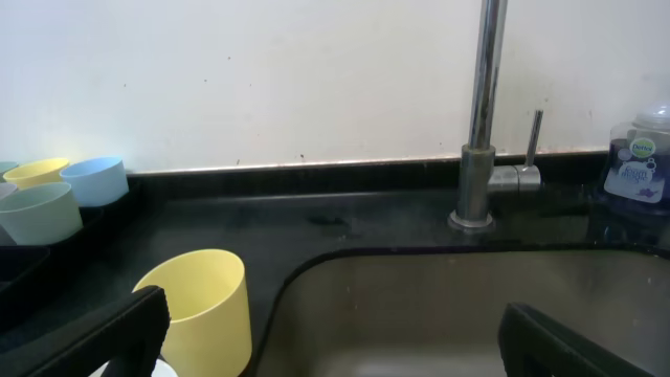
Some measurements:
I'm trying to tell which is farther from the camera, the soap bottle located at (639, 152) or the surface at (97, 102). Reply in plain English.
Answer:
That would be the surface at (97, 102).
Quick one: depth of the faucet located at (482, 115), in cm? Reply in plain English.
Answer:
Its depth is about 37.1 centimetres.
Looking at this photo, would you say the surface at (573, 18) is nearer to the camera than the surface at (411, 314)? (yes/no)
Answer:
no
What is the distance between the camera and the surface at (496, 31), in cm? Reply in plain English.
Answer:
The surface at (496, 31) sits about 33.2 centimetres away.
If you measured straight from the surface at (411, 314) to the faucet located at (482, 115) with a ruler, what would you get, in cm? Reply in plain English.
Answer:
Looks like 22.5 centimetres.
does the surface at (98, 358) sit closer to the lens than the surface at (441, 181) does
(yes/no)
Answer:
yes
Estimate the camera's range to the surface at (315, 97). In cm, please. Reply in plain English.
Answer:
Estimated at 47.9 centimetres.
